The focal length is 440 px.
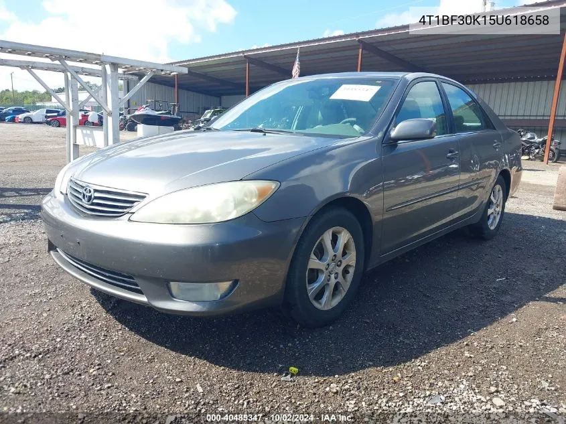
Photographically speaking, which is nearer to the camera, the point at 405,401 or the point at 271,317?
the point at 405,401

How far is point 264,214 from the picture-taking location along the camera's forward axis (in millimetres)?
2182

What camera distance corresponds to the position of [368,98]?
3.22 metres

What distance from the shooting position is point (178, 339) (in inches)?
98.0

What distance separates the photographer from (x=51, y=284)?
316 centimetres

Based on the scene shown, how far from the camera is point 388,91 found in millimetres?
3250

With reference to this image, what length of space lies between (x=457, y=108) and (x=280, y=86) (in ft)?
5.27

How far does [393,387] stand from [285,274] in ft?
2.45

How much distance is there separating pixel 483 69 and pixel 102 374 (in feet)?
76.0

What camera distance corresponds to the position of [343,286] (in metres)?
2.74

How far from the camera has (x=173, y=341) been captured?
8.09 ft

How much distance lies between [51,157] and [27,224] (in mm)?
8020

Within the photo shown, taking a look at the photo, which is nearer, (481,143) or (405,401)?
(405,401)

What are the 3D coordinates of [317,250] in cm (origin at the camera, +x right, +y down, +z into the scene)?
(20, 22, 254)

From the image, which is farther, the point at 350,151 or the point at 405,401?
the point at 350,151

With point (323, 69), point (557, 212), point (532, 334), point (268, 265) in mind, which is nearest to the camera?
point (268, 265)

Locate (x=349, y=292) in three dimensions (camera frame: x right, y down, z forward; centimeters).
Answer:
(42, 51, 280)

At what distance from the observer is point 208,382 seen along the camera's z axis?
2111 mm

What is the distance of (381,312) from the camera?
2.91m

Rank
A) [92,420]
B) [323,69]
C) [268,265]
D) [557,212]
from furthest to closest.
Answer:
1. [323,69]
2. [557,212]
3. [268,265]
4. [92,420]

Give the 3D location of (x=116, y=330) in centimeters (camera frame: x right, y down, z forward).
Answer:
(-96, 68, 256)

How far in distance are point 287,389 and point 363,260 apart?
1067 mm

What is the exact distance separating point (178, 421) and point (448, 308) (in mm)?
1954
